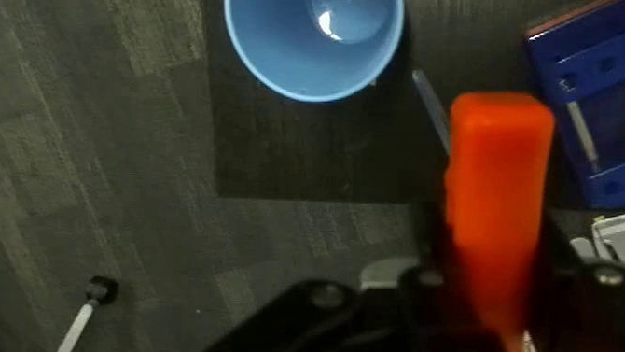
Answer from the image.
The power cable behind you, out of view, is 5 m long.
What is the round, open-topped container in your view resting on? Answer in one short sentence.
It is resting on a dark, flat surface like a mat or board.
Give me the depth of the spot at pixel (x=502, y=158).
13.9 cm or so.
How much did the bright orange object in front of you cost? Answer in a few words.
Can't tell from the photo.
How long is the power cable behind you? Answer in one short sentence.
The power cable behind you is 5 m long.
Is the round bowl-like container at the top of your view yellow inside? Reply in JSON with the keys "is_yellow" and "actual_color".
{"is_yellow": false, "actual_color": "blue"}
